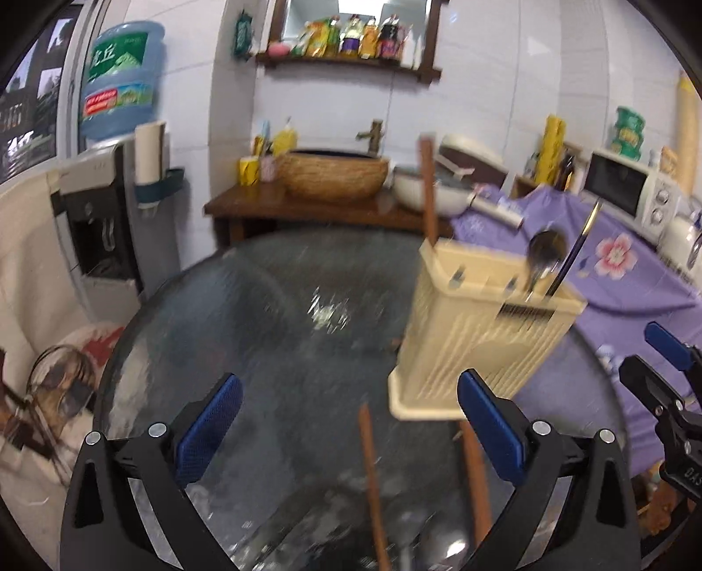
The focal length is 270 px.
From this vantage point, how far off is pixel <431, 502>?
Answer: about 17.4 centimetres
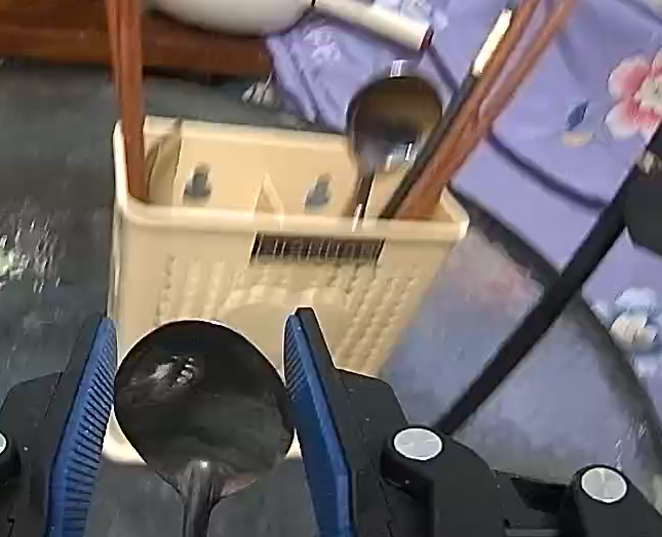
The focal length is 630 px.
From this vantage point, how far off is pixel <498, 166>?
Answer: about 86.4 centimetres
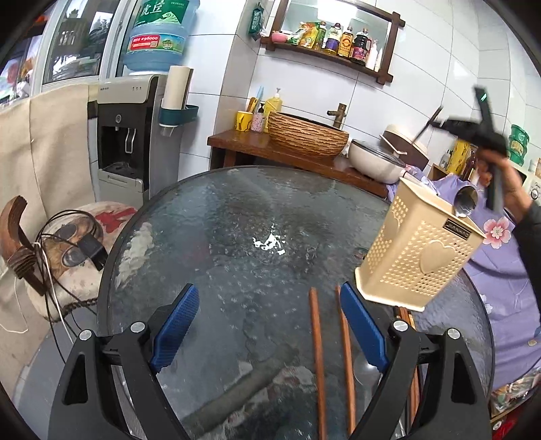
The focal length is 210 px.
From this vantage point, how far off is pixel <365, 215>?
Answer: about 48.5 centimetres
